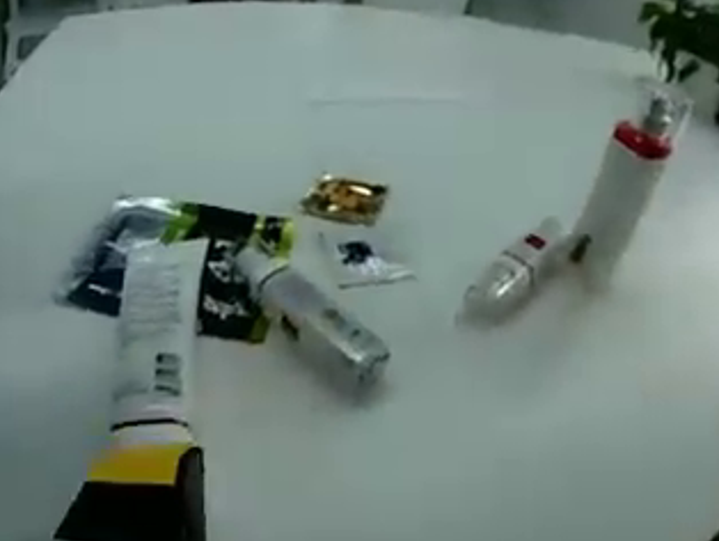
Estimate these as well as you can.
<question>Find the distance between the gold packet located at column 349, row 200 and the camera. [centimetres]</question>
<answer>approximately 40.3 centimetres</answer>
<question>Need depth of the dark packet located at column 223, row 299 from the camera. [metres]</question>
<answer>approximately 0.302 metres</answer>
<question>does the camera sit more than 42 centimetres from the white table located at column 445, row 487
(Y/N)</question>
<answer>N</answer>
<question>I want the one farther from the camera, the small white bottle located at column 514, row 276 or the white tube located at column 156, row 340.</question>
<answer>the small white bottle</answer>
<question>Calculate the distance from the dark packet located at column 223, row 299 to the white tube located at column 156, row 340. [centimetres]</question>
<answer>approximately 6.7 centimetres</answer>
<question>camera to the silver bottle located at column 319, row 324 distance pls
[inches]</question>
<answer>approximately 10.3 inches</answer>
